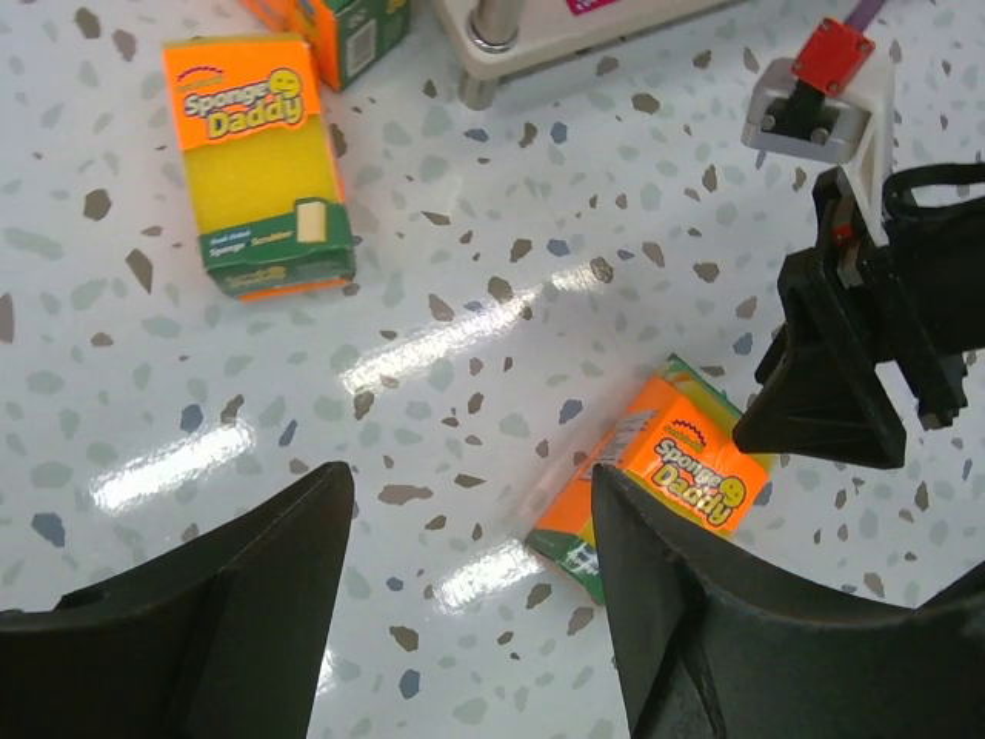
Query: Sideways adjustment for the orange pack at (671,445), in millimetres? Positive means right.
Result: +99
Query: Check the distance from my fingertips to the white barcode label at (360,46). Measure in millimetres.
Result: 310
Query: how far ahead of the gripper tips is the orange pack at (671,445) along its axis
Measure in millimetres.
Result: 104
